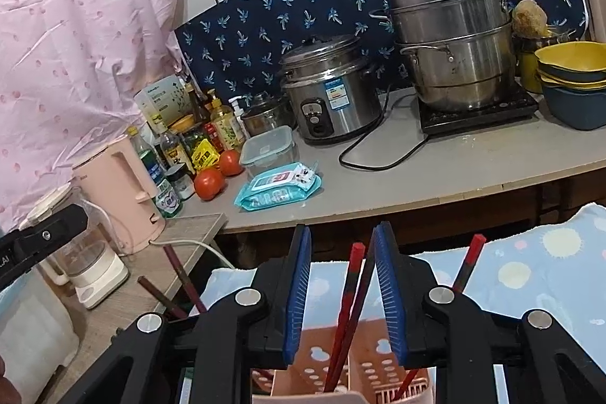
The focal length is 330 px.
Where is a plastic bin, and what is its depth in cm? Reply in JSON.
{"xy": [269, 149], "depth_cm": 81.7}
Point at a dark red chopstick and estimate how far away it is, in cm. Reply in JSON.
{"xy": [343, 314], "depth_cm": 22.6}
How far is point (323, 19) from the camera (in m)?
1.010
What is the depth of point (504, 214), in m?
0.670
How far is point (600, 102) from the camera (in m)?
0.498
